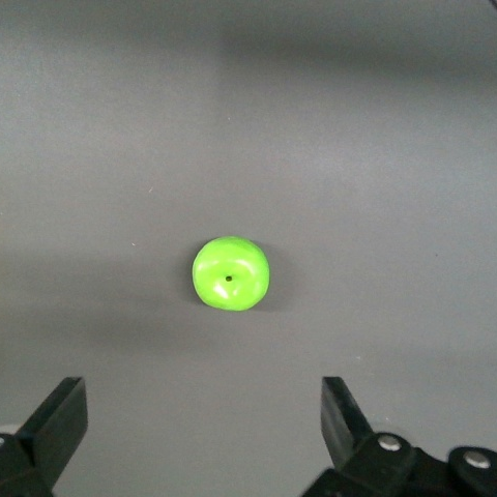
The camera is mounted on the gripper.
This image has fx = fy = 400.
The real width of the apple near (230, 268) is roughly 74 mm.
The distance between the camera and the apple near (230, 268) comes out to 380 mm.
